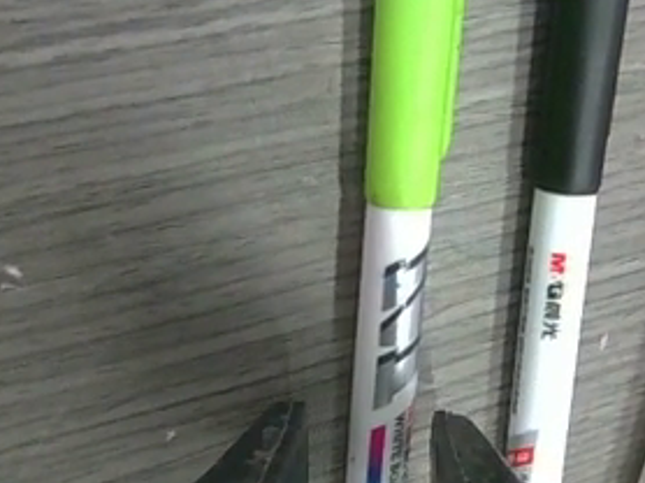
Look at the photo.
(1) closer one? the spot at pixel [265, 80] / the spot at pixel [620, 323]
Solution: the spot at pixel [265, 80]
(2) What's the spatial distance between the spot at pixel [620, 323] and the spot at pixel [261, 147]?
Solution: around 3.0 inches
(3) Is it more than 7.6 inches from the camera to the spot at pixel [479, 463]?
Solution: no
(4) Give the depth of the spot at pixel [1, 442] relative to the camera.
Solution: around 5.3 inches
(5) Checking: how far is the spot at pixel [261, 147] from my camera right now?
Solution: around 5.3 inches
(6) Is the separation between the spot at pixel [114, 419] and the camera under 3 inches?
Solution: no
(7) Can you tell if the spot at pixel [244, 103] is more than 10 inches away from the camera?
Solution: no
